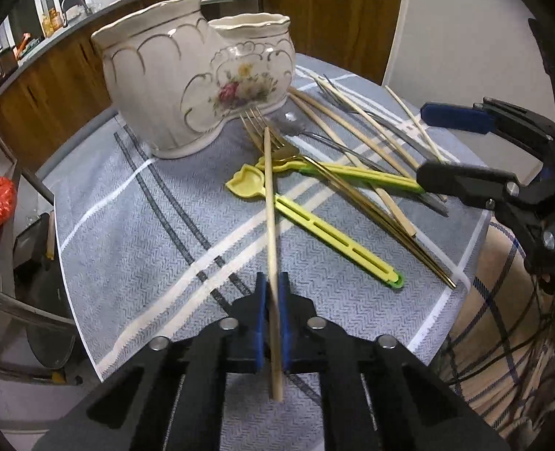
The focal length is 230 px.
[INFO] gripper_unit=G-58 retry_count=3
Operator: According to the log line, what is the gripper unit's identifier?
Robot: The gripper unit's identifier is G-58.
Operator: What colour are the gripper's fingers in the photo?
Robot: The gripper's fingers are black.
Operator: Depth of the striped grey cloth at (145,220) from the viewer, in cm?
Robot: ~14.7 centimetres
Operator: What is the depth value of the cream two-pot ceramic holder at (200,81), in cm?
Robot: ~12.5 centimetres
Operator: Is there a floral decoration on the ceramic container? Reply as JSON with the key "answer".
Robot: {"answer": "yes"}
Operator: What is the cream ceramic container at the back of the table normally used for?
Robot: Holding kitchen utensils
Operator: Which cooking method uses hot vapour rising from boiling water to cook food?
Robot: Steaming
